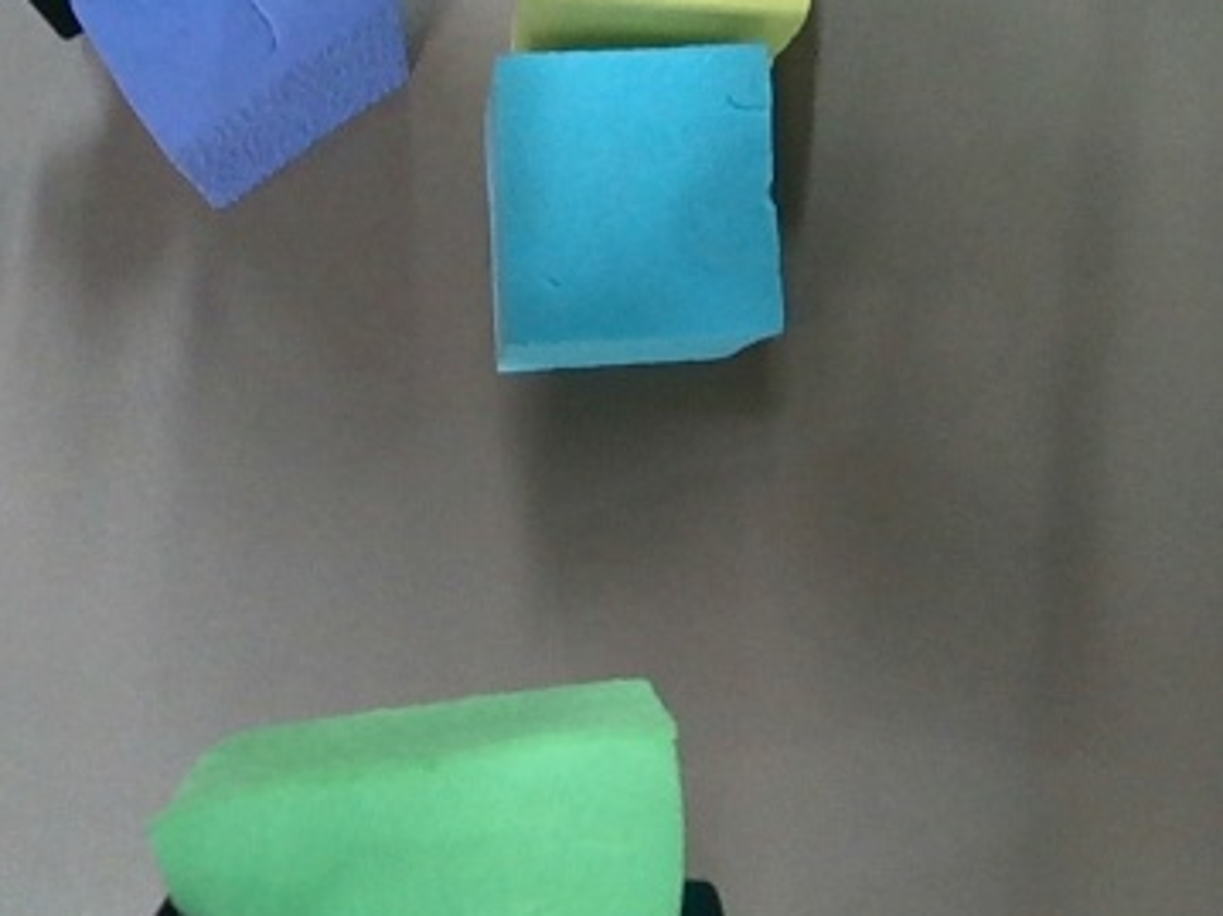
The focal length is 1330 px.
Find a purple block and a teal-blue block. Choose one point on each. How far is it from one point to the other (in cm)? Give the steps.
Purple block: pixel (233, 5), depth ≈ 26.9 cm
Teal-blue block: pixel (628, 151), depth ≈ 27.6 cm
Offset across the image ≈ 8.6 cm
Depth offset = 27.6 - 26.9 = 0.7 cm
Straight-line distance = √(offset across the image² + depth offset²) = √(8.6² + 0.7²) = 8.6 cm
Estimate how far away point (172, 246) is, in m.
0.33
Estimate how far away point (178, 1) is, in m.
0.27
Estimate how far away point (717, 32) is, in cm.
28.4
